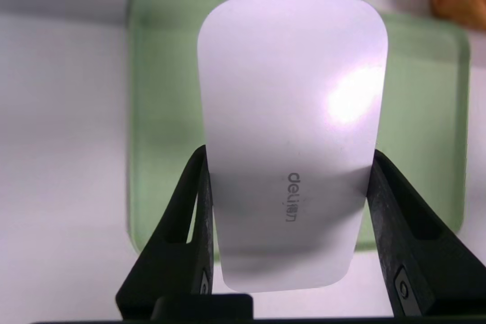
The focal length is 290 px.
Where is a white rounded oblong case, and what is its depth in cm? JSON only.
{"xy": [289, 135], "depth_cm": 11.6}
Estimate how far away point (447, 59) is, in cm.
36.0
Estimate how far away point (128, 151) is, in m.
0.276
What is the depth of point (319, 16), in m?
0.098
